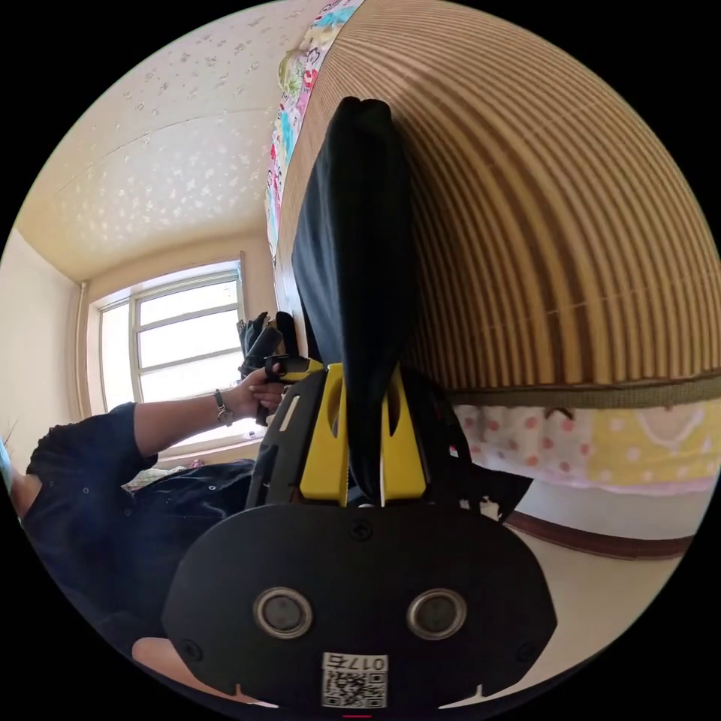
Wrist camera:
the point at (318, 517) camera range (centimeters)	4.6
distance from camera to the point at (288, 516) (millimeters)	46
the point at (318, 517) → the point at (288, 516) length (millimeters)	8
